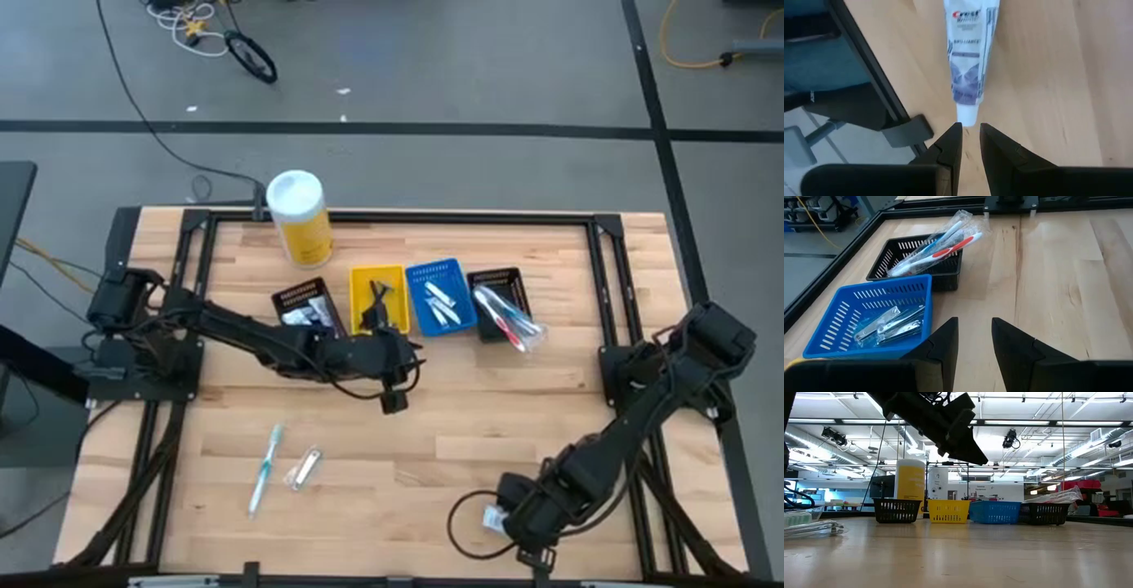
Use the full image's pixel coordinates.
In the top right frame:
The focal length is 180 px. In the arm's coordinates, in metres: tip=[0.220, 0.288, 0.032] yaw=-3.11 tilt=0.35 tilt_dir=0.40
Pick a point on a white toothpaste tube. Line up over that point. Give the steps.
White toothpaste tube: at (969, 49)
Spot straight below the gripper: (987, 99)
Offset right in the picture ≈ -0.013 m
Offset up in the picture ≈ 0.042 m
Picture right, in the arm's axes = (cos(yaw), sin(yaw)) = (cos(-3.11), sin(-3.11)) = (-1.000, -0.032)
Picture up, in the arm's axes = (-sin(yaw), cos(yaw)) = (0.032, -1.000)
Move = offset right × picture right + offset up × picture up = -0.013 × (-1.000, -0.032) + 0.042 × (0.032, -1.000) = (0.014, -0.042) m
Goal = tip + move = (0.220, 0.288) + (0.014, -0.042) = (0.234, 0.246) m
Length of the move = √(0.014² + (-0.042)²) = 0.044 m
Lined up already (within 0.02 m)? 0.044 ≥ 0.02, so no
